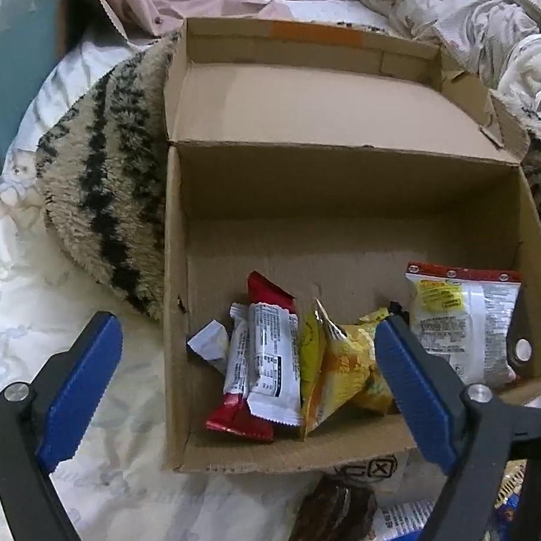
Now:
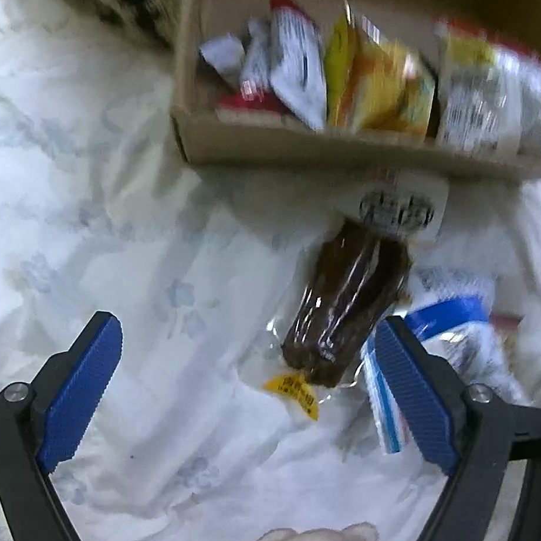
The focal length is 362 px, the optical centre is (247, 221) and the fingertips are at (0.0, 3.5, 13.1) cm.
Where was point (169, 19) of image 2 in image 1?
[157, 304]
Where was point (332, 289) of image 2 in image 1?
[311, 534]
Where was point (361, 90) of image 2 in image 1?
[329, 385]
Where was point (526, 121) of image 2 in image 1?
[490, 359]
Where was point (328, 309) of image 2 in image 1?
out of view
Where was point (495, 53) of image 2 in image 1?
[463, 291]
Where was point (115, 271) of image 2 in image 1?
[135, 523]
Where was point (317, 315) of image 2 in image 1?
out of view
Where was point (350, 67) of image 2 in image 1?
[319, 363]
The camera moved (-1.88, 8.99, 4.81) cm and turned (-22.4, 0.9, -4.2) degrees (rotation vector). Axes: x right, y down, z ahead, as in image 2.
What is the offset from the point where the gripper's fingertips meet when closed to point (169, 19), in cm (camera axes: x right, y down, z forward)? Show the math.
Same point in image 1: (157, 304)
Lens distortion: too large to triangulate
Estimated depth ≈ 21.3 cm
Right of the camera ≈ -5.2 cm
Down from the camera ≈ -13.6 cm
Offset = (right, down, depth) − fingertips = (-5.2, -13.6, 21.3) − (0.0, 3.5, 13.1) = (-5.2, -17.1, 8.2) cm
Would closing now pinch that exact spot? no
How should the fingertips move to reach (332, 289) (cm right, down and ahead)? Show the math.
Same point in image 1: (311, 534)
Lens distortion: too large to triangulate
Estimated depth ≈ 18.1 cm
Right of the camera ≈ 4.4 cm
Down from the camera ≈ 3.5 cm
Offset = (right, down, depth) − fingertips = (4.4, 3.5, 18.1) − (0.0, 3.5, 13.1) = (4.4, 0.0, 5.0) cm
Would closing now pinch that exact spot? no
